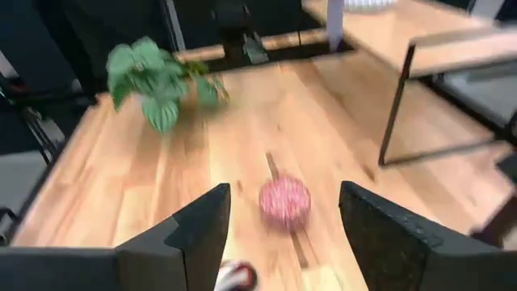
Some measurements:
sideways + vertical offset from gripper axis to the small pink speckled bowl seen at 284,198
2cm to the right, 11cm down

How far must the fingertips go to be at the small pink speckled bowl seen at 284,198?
21cm

